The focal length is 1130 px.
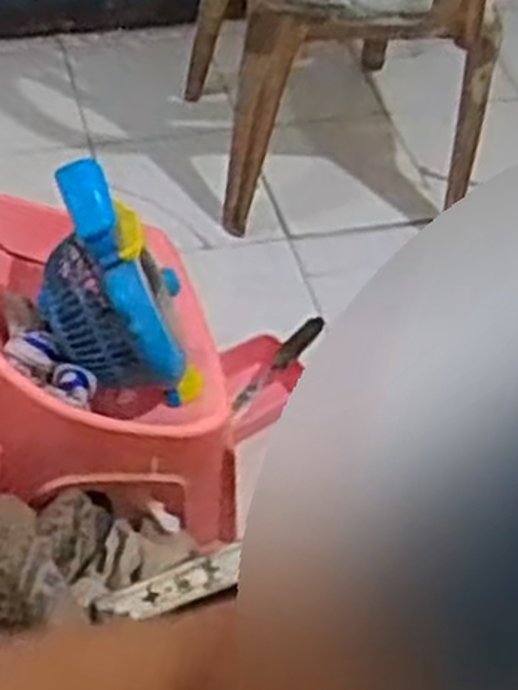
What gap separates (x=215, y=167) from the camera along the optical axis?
77.69 inches

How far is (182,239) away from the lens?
6.150ft

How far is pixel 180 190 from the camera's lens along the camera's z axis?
1.921 metres

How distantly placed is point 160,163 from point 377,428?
22.79 inches

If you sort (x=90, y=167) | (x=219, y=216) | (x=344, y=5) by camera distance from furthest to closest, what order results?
(x=219, y=216) > (x=344, y=5) > (x=90, y=167)

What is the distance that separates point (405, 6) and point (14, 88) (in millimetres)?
717

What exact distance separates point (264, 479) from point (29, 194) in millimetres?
623

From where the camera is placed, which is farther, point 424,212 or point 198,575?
point 424,212

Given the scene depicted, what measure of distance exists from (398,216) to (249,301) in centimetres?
35.0

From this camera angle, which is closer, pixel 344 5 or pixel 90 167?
pixel 90 167

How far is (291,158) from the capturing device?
196.2 centimetres

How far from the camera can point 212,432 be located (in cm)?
137.4

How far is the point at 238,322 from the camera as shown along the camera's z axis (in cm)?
178.6

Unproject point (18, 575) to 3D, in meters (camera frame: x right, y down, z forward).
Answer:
(-0.224, 0.215, 1.055)

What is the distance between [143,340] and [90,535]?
0.245 metres

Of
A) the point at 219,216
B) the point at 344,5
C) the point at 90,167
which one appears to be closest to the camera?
the point at 90,167

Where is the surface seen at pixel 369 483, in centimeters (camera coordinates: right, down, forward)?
(16.9, 21.2, 179.3)

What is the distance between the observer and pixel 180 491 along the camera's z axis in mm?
1393

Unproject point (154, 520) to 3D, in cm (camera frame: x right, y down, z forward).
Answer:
(-13.2, 21.8, 142.1)

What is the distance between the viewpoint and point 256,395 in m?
1.639

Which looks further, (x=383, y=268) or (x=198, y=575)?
(x=383, y=268)

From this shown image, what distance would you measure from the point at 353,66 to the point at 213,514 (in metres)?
0.940

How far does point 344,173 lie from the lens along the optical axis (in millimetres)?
1991
